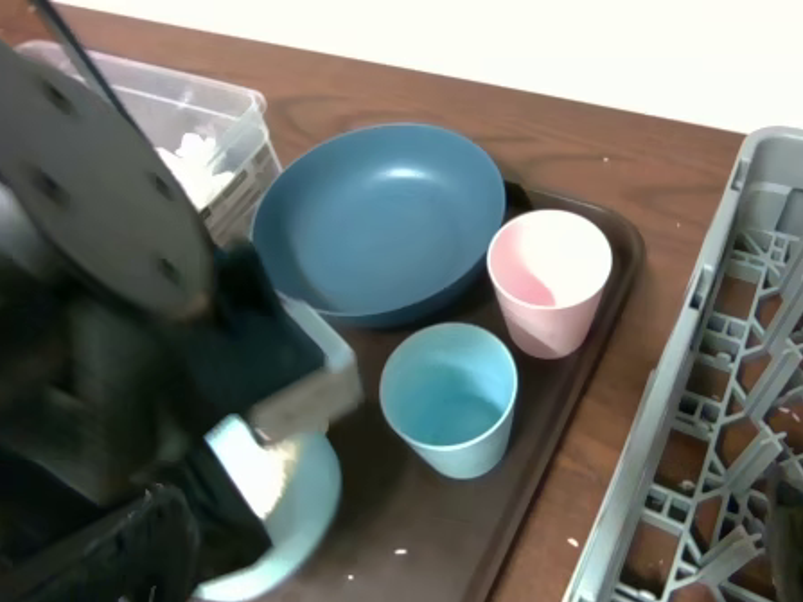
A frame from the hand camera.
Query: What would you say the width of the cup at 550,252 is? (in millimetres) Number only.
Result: 73
